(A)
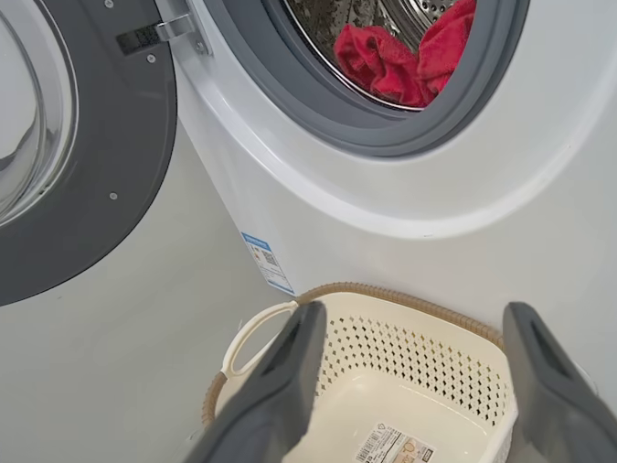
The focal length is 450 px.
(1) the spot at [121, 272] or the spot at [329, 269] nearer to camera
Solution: The spot at [329, 269]
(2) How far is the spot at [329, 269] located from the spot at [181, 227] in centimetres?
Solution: ~61.3 cm
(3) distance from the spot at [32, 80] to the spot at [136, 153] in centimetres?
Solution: ~10.2 cm
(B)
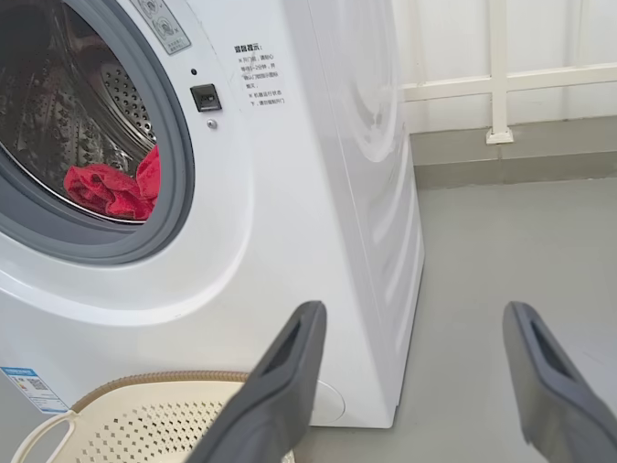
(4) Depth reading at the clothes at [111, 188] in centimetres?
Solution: ~60.1 cm
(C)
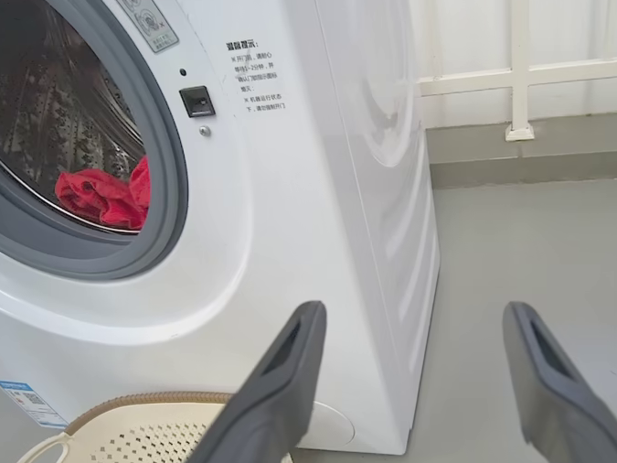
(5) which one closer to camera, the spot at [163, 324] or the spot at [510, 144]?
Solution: The spot at [163, 324]
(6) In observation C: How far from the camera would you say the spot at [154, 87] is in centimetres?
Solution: ~36.7 cm
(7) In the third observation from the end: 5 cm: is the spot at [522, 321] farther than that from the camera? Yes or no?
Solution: Yes
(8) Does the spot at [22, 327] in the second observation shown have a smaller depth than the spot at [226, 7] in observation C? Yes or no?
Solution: No
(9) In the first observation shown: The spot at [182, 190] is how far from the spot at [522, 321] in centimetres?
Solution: ~123.4 cm
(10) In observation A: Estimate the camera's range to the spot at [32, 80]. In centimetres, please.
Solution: ~45.9 cm
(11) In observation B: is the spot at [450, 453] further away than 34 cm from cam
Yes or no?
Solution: Yes
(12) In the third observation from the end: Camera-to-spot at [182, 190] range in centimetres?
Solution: ~126.0 cm
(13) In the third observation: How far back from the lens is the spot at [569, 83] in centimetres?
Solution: ~113.6 cm
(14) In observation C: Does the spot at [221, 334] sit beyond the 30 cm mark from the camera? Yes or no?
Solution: Yes
